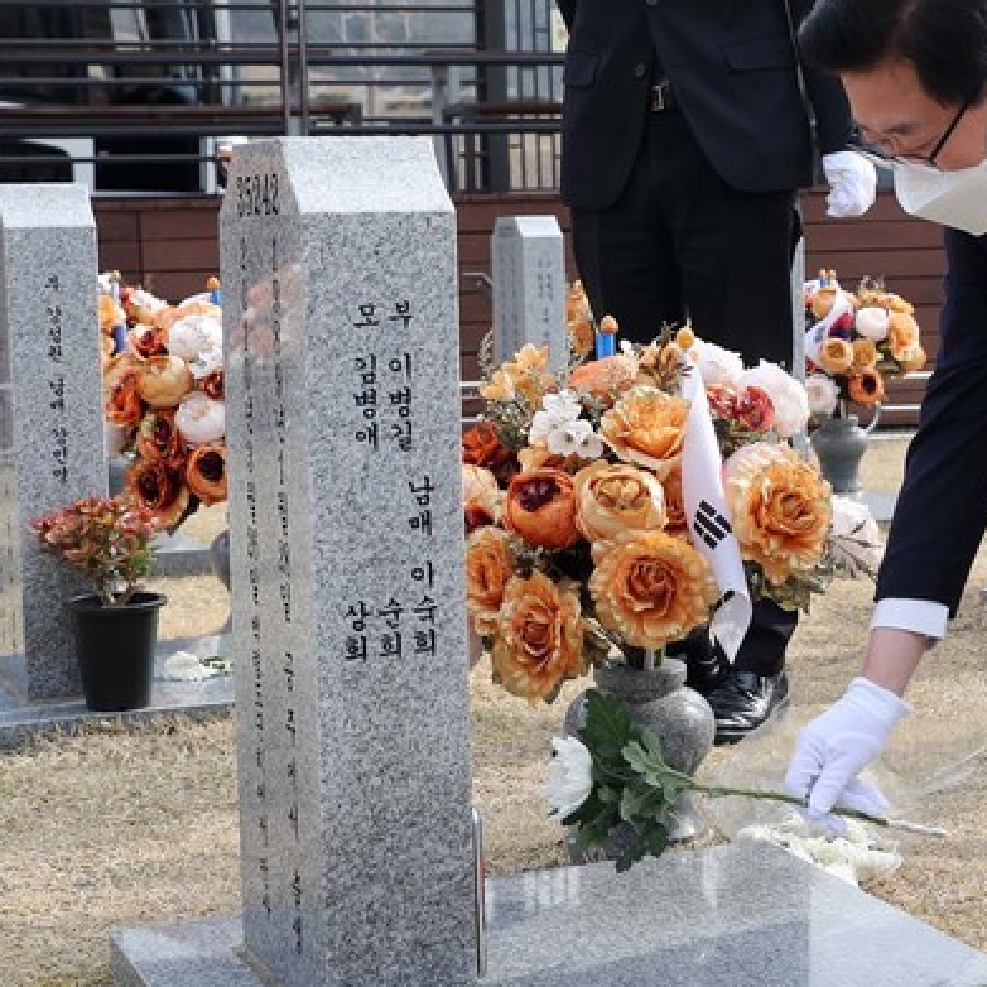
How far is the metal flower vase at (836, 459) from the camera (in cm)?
709.2
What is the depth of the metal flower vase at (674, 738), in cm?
318.2
